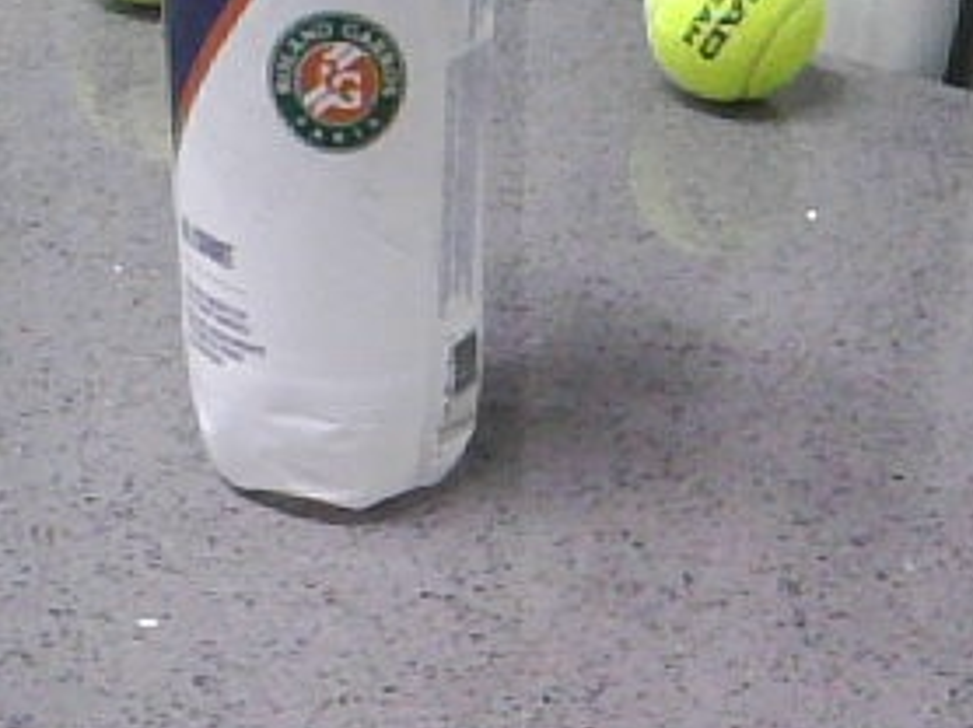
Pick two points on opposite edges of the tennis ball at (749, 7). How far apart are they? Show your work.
True span ≈ 6.4 cm
Endpoints: (645, 7), (824, 7)
Apparent span = 824 − 645 = 179 px
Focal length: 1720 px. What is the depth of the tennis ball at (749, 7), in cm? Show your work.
Distance = focal length × true span / apparent span = 1720 × 6.4 / 179 = 61.5 cm
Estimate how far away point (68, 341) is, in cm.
48.0
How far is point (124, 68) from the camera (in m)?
0.623
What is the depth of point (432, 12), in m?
0.344
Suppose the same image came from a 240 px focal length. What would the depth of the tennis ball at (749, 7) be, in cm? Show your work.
Distance = focal length × true span / apparent span = 240 × 6.4 / 179 = 8.6 cm
